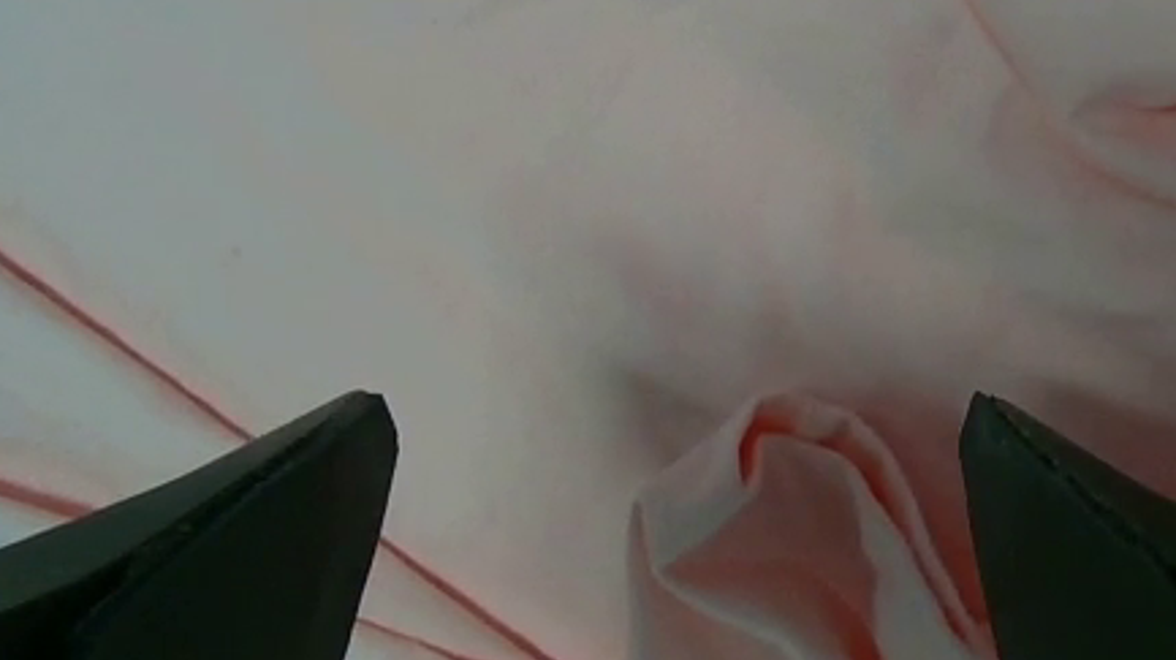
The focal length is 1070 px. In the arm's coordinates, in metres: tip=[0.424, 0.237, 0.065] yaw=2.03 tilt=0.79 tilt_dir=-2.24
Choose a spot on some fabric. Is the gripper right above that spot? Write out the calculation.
Fabric: at (444, 25)
Where the gripper would land: (793, 344)
Gap right in the image ≈ -0.073 m
Gap up in the image ≈ 0.058 m
Image right, in the arm's axes = (cos(yaw), sin(yaw)) = (cos(2.03), sin(2.03)) = (-0.443, 0.896)
Image up, in the arm's axes = (-sin(yaw), cos(yaw)) = (-0.896, -0.443)
Move = gap right × image right + gap up × image up = -0.073 × (-0.443, 0.896) + 0.058 × (-0.896, -0.443) = (-0.020, -0.091) m
Target = tip + move = (0.424, 0.237) + (-0.020, -0.091) = (0.404, 0.146) m
Distance to move = √((-0.020)² + (-0.091)²) = 0.093 m
Lined up (within 0.02 m)? 0.093 ≥ 0.02, so no
